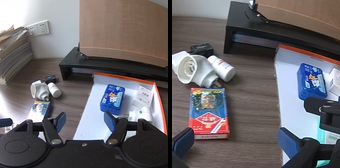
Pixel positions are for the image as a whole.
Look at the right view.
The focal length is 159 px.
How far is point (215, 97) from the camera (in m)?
0.262
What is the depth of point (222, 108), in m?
0.250
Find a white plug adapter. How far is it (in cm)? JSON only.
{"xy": [192, 69], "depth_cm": 26.7}
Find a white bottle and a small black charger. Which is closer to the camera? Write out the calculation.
White bottle: pixel (221, 67), depth ≈ 29.6 cm
Small black charger: pixel (201, 48), depth ≈ 34.1 cm
Depths: 29.6 < 34.1
Answer: white bottle
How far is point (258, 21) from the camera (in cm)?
35.6
